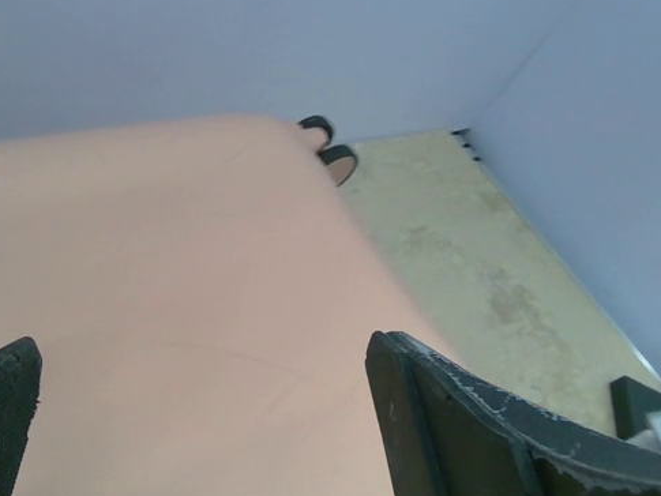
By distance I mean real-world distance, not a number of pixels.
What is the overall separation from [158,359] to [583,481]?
0.784 feet

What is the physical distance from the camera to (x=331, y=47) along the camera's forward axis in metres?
0.66

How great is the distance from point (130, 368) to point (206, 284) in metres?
0.07

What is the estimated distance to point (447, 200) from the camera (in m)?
0.86

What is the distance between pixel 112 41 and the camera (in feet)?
1.61

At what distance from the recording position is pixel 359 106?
788 millimetres

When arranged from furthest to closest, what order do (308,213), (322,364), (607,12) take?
(607,12)
(308,213)
(322,364)

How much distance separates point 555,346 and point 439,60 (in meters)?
0.40

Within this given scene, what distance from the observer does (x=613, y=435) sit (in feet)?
2.41

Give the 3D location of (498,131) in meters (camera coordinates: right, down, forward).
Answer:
(0.264, -0.188, 0.993)

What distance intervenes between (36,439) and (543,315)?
0.70 m

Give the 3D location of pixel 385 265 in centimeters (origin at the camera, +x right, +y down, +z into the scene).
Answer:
(3.3, 1.1, 38.7)

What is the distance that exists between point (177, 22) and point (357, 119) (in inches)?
13.53

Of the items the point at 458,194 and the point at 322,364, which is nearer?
the point at 322,364

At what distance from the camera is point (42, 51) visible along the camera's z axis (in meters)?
0.46

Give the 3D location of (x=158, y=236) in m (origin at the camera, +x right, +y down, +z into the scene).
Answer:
(-0.095, -0.006, 0.315)

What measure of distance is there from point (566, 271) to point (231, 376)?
2.326 ft

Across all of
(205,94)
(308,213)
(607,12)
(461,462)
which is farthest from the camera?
(607,12)

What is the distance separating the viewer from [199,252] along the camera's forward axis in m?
0.32

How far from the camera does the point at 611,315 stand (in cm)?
91.6

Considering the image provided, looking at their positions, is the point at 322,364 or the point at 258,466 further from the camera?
the point at 322,364

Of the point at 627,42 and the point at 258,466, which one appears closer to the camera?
the point at 258,466

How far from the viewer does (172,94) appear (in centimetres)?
58.1
